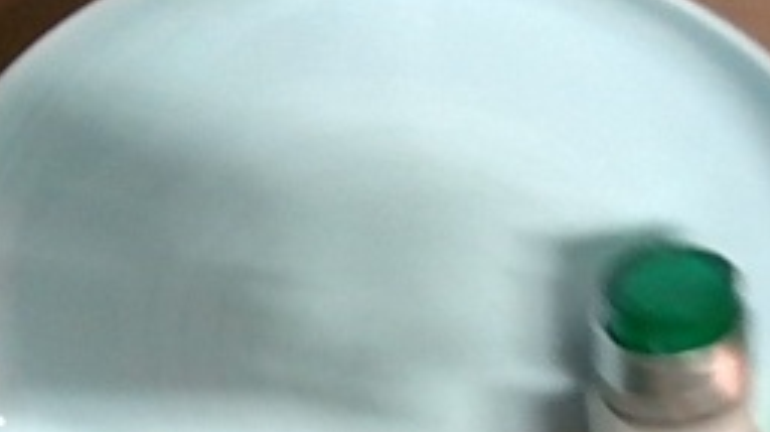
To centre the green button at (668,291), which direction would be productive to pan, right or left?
right

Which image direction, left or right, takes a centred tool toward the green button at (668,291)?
right

